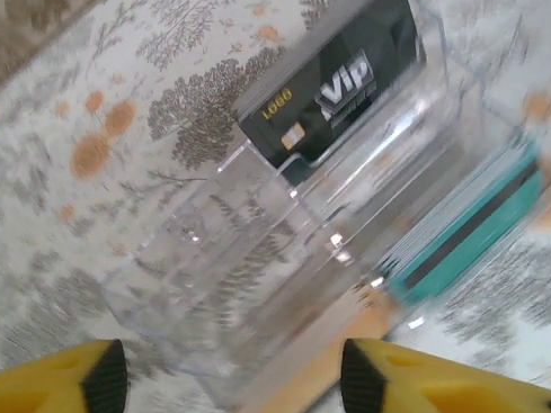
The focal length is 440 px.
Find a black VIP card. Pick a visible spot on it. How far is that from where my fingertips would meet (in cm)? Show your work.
Where the fingertips would meet: pixel (233, 359), depth ≈ 9.4 cm
Black VIP card: pixel (325, 84), depth ≈ 19.1 cm
Ahead = object depth − fingertip depth = 19.1 − 9.4 = 9.7 cm
Right of the fingertips ≈ 4.2 cm
Down from the fingertips ≈ -8.4 cm
Straight-line distance = √(ahead² + right² + down²) = √(9.7² + 4.2² + (-8.4)²) = 13.5 cm
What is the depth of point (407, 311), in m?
0.223
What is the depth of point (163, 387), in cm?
28.3
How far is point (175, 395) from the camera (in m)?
0.279
